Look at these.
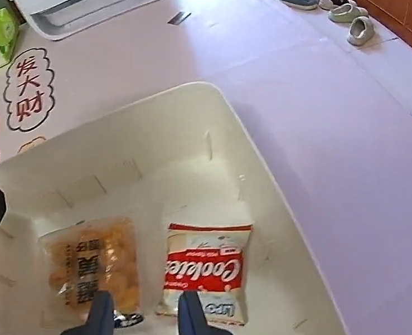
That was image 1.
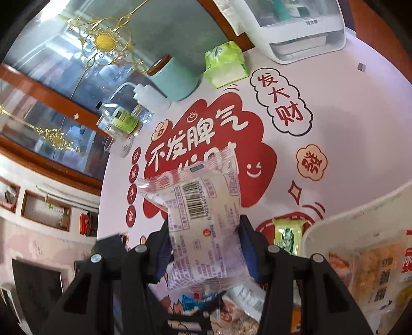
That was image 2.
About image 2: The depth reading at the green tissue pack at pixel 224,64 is 29.4 cm.
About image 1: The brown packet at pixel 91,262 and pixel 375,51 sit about 173.3 cm from each other.
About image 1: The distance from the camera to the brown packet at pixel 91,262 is 23.0 cm.
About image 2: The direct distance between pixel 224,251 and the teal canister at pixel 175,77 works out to 43.2 cm.
